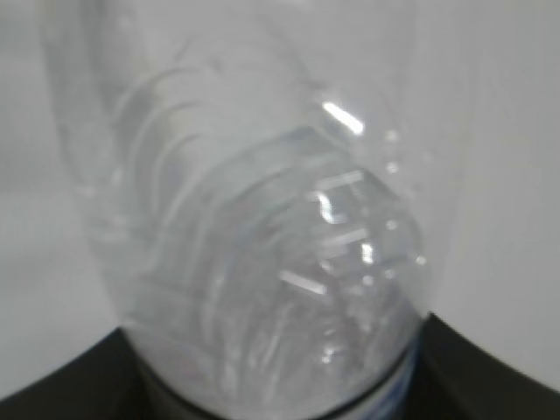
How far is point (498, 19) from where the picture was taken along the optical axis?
37.9cm

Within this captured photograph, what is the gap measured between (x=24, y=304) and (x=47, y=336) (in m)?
0.026

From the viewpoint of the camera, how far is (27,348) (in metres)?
0.265

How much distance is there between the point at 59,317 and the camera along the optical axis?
28.8 cm

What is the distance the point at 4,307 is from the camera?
261 millimetres

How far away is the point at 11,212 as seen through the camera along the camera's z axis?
0.919 ft

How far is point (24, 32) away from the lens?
1.063ft

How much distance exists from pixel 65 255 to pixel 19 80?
0.428 feet

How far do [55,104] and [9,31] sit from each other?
59mm

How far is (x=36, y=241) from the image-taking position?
11.36 inches

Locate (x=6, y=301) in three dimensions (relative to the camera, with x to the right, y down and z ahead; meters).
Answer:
(-0.167, 0.065, 0.262)

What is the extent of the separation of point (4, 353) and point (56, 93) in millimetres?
187

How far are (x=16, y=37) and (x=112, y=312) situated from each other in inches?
8.45

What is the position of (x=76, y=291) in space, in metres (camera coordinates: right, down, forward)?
(-0.144, 0.068, 0.302)

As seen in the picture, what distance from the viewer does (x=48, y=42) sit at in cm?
33.6

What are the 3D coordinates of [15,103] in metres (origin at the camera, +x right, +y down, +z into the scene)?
(-0.186, -0.063, 0.303)

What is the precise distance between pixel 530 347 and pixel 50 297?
0.374 m

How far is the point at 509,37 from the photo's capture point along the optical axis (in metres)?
0.375
